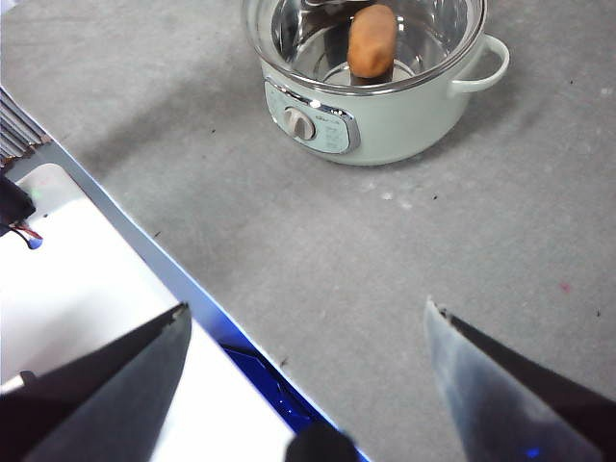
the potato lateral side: right
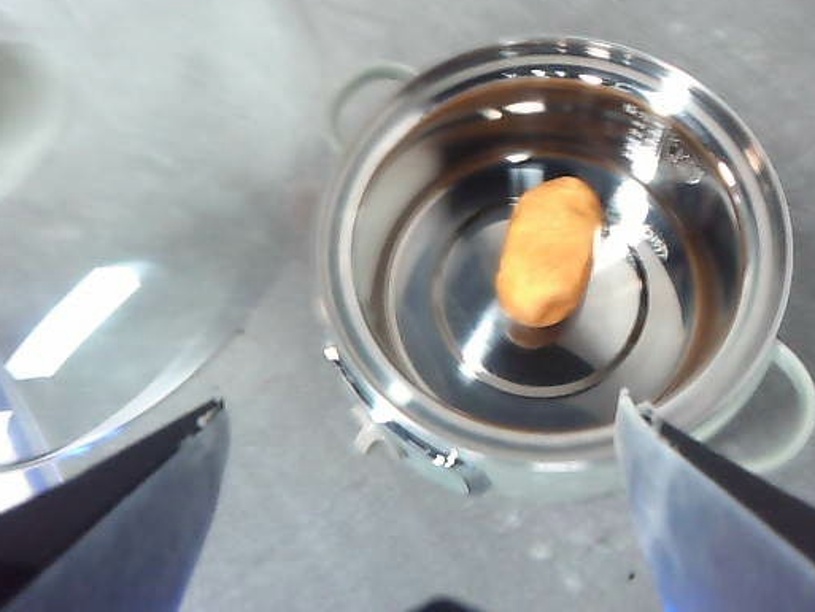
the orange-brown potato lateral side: right
